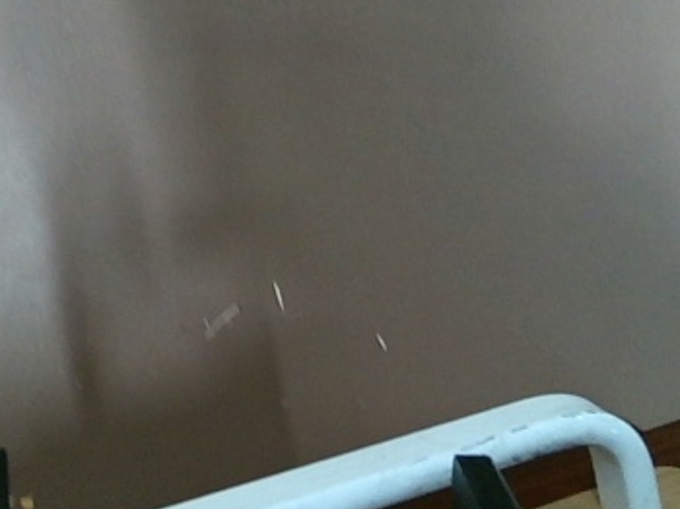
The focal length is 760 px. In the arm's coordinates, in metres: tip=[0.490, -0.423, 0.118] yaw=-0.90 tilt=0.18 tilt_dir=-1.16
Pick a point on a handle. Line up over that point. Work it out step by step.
Handle: pixel (352, 492)
Where the gripper would land: (232, 473)
Offset right in the picture ≈ 0.024 m
Offset up in the picture ≈ -0.001 m
Picture right, in the arm's axes = (cos(yaw), sin(yaw)) = (cos(-0.90), sin(-0.90)) = (0.622, -0.783)
Picture up, in the arm's axes = (-sin(yaw), cos(yaw)) = (0.783, 0.622)
Move = offset right × picture right + offset up × picture up = 0.024 × (0.622, -0.783) + (-0.001) × (0.783, 0.622) = (0.014, -0.019) m
Goal = tip + move = (0.490, -0.423) + (0.014, -0.019) = (0.504, -0.442) m
Distance to move = √(0.014² + (-0.019)²) = 0.024 m
Lined up before moving (within 0.02 m)? 0.024 ≥ 0.02, so no
